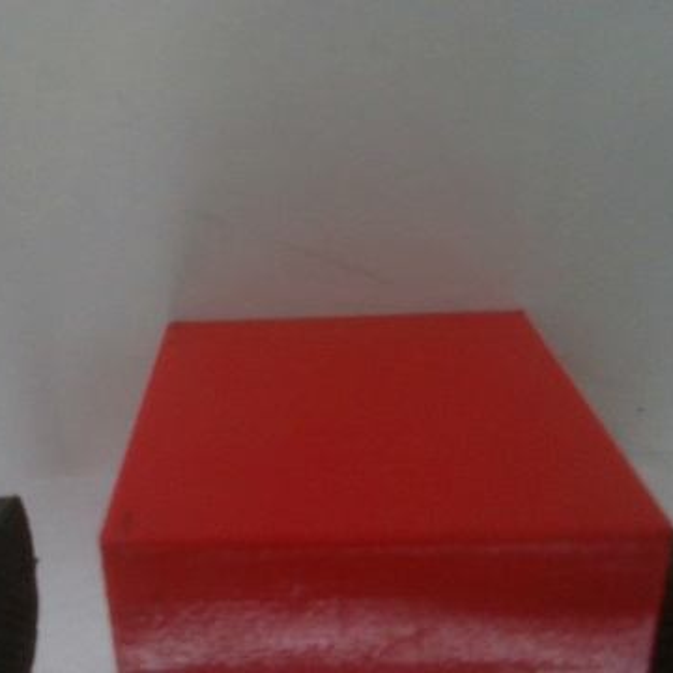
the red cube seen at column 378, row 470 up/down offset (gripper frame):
Up 2.7 centimetres
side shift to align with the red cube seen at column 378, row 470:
Right 0.5 centimetres
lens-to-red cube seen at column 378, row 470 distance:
8.5 centimetres
